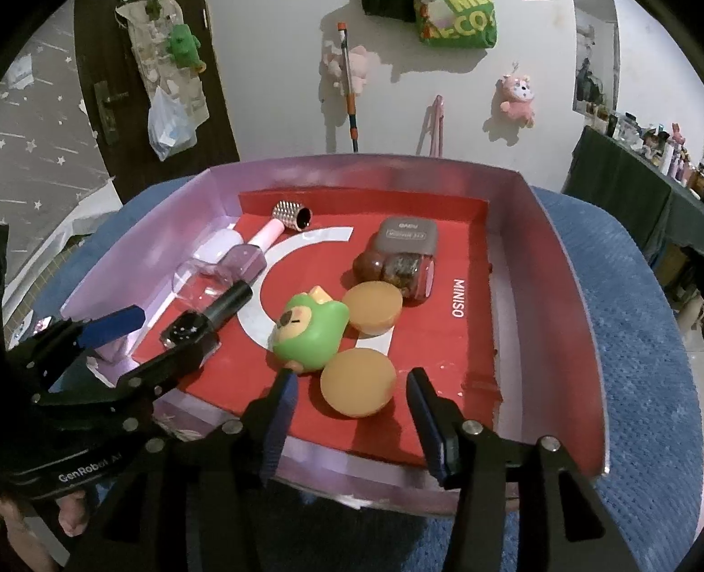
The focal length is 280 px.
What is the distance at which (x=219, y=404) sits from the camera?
141 millimetres

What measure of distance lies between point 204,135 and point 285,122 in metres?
0.41

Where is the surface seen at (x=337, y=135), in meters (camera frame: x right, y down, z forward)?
(-0.070, -0.751, 1.235)

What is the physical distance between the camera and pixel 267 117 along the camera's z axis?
120.0 cm

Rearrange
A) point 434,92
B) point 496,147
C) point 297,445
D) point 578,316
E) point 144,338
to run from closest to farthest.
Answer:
point 578,316, point 297,445, point 144,338, point 434,92, point 496,147

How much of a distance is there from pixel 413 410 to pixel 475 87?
135.1 cm

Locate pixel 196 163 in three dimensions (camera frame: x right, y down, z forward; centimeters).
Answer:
(-70.8, -57.4, 103.6)

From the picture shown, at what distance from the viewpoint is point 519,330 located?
0.15 metres

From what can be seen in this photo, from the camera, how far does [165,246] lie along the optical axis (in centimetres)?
22.9

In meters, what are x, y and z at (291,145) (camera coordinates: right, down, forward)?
(-0.317, -0.748, 1.310)

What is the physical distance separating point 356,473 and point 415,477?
0.093 ft

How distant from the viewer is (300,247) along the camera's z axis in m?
0.24

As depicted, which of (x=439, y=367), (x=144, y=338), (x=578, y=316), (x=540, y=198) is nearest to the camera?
(x=578, y=316)

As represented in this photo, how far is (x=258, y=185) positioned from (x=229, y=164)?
42mm

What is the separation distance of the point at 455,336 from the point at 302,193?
0.625ft

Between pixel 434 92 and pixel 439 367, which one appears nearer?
pixel 439 367

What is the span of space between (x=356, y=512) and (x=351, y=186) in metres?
0.25

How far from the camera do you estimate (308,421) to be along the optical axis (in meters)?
0.13

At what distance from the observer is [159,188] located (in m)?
0.48

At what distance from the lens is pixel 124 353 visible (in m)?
0.17

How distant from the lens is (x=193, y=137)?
85.4 centimetres

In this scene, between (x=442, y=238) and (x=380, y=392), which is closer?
(x=380, y=392)

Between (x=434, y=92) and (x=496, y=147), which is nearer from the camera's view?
(x=434, y=92)
